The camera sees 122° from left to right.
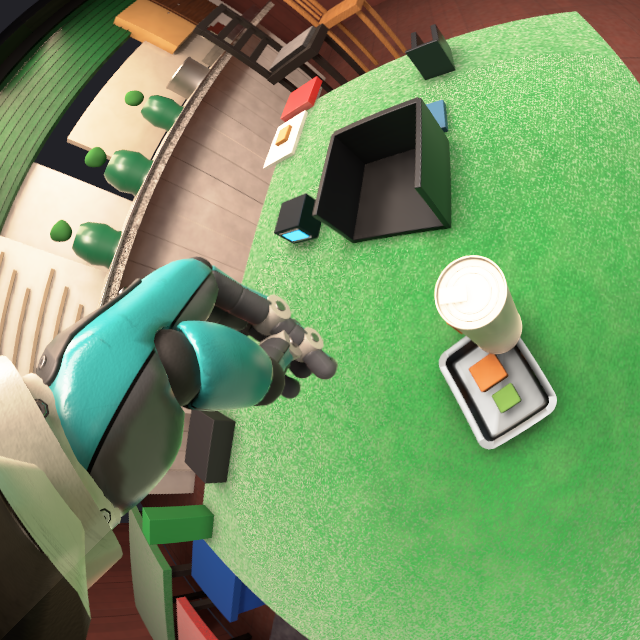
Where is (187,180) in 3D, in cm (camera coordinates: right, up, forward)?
(-83.6, 88.0, 162.9)

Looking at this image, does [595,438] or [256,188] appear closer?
[595,438]

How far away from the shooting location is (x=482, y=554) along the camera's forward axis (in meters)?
0.25

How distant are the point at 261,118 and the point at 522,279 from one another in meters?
2.40

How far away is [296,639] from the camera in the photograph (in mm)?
630

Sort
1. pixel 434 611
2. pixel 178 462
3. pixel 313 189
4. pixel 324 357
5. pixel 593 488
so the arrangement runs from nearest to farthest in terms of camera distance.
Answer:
1. pixel 324 357
2. pixel 593 488
3. pixel 434 611
4. pixel 313 189
5. pixel 178 462

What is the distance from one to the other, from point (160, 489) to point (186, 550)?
0.85m

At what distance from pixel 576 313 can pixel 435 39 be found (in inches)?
23.08

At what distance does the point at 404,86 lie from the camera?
0.55m

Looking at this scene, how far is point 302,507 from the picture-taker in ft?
1.51

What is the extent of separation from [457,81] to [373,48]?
2763 millimetres

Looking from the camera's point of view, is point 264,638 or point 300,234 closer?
point 300,234

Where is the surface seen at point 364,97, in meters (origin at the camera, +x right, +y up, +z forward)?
(0.118, 0.590, 0.639)

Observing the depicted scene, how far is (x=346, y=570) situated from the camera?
365 mm

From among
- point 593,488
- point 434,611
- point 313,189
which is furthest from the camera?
point 313,189

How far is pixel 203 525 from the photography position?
606 mm

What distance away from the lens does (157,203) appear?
1505 millimetres

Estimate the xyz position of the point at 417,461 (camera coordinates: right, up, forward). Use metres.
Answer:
(0.130, -0.189, 0.356)

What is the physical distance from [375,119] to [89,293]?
192.9cm

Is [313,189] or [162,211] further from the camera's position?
[162,211]

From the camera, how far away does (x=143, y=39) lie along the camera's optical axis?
5.019 ft

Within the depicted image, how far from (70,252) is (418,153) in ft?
7.29

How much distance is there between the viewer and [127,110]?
163.4 centimetres
